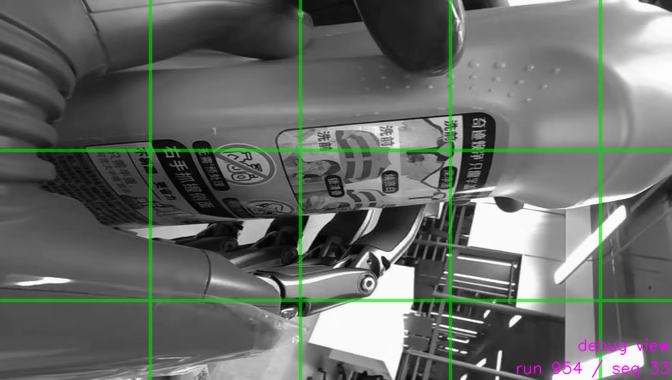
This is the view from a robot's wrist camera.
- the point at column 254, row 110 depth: 10.0 centimeters.
